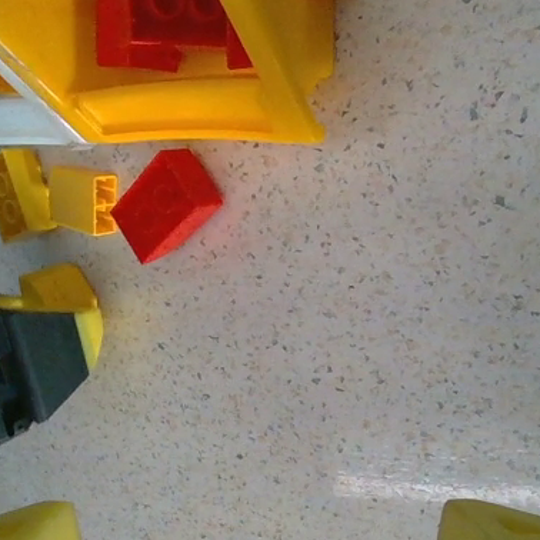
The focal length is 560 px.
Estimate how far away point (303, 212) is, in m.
0.240
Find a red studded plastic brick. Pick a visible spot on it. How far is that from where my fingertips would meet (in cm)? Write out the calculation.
Where the fingertips would meet: pixel (257, 527), depth ~ 9.3 cm
Red studded plastic brick: pixel (176, 196), depth ~ 24.9 cm
Ahead = object depth - fingertip depth = 24.9 - 9.3 = 15.6 cm
Right of the fingertips ~ -3.4 cm
Down from the fingertips ~ -9.0 cm
Distance = sqrt(ahead**2 + right**2 + down**2) = sqrt(15.6**2 + (-3.4)**2 + (-9.0)**2) = 18.3 cm
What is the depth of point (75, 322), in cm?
29.2
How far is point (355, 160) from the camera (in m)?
0.221
